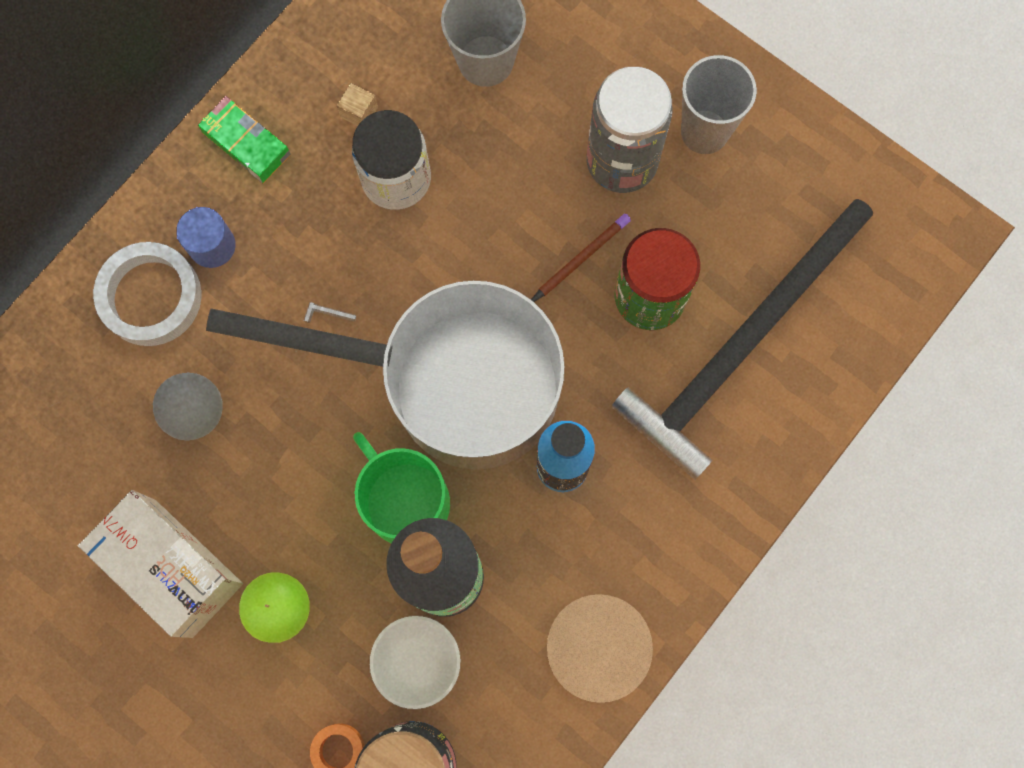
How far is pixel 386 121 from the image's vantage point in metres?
1.23

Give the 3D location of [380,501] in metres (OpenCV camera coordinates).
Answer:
(-0.130, 0.116, 1.239)

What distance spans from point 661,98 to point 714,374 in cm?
27.4

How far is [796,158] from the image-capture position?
1.32 metres

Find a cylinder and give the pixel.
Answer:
(206, 237)

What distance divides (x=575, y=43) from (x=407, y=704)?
0.71 m

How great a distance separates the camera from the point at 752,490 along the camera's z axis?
1242 mm

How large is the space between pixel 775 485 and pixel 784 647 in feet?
2.32

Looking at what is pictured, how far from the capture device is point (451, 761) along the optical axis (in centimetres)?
111.8

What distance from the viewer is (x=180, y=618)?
114.2 cm

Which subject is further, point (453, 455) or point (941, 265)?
point (941, 265)

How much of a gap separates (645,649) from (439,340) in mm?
369

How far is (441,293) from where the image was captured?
119.9 centimetres

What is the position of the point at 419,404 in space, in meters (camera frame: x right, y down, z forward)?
(-0.093, 0.021, 1.259)

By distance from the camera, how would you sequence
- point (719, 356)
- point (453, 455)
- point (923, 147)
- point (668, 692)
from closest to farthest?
1. point (453, 455)
2. point (719, 356)
3. point (668, 692)
4. point (923, 147)

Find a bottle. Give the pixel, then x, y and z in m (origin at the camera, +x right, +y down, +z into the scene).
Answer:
(435, 567), at (-0.058, 0.138, 0.941)

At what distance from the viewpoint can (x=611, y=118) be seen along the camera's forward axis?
1170 mm

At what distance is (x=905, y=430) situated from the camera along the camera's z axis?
76.31 inches
